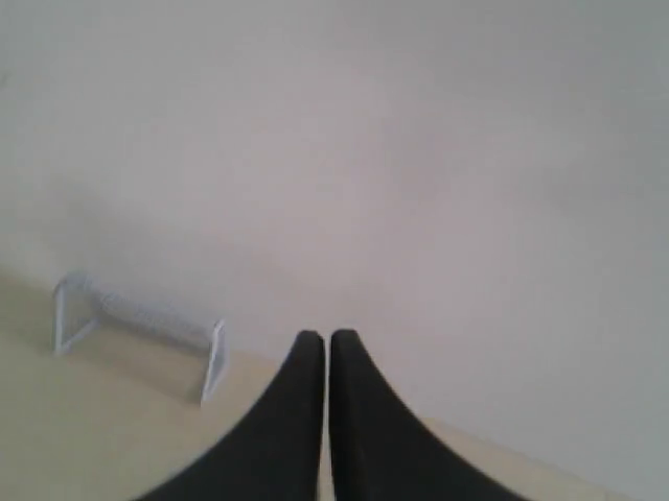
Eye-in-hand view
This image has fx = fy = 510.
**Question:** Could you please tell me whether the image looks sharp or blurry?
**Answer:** Rather blurry

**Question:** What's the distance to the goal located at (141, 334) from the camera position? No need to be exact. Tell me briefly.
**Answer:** Looking through the camera, the goal located at (141, 334) is about 712 mm away.

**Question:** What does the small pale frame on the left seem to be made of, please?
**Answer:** Possibly plastic or metal

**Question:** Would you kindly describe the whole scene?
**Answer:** A small pale frame, shaped like a goal, stands on a plain tan surface at the left. A light, mostly bare backdrop fills the upper part of the view. Two dark, pointed gripper fingers come up from the bottom edge, close together.

